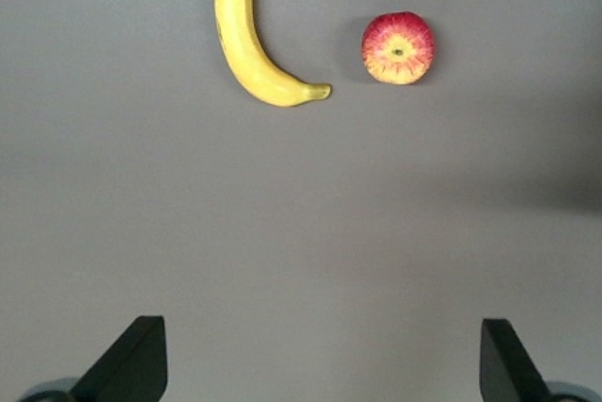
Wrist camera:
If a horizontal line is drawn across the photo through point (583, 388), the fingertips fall above it.
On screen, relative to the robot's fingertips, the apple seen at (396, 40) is higher.
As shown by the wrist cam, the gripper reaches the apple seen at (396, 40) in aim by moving up.
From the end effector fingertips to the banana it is 42.9 cm.
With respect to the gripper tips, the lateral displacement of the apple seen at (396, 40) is 4.9 cm to the right.
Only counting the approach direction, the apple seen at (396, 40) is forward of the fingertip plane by 37.4 cm.
